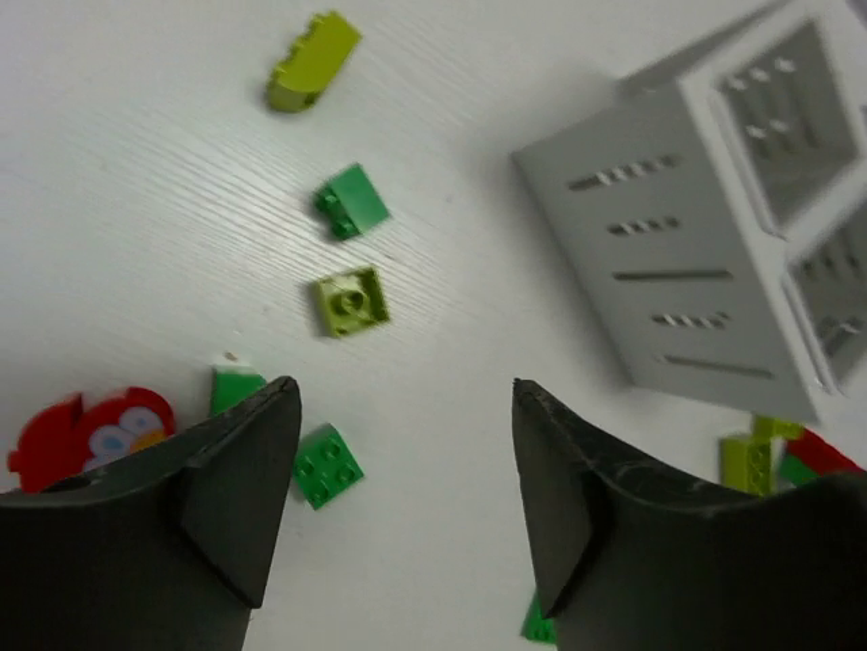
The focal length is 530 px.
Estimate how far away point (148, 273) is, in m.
0.257
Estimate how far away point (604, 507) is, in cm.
7.4
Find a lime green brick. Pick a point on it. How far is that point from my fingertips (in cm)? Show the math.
Where the fingertips would meet: pixel (404, 390), depth ≈ 14.9 cm
Lime green brick: pixel (748, 474), depth ≈ 41.2 cm
Forward = object depth - fingertip depth = 41.2 - 14.9 = 26.3 cm
Right of the fingertips ≈ 26.0 cm
Down from the fingertips ≈ 9.5 cm
Total distance = sqrt(forward^2 + right^2 + down^2) = sqrt(26.3^2 + 26.0^2 + 9.5^2) = 38.2 cm
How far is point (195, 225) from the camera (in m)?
0.265
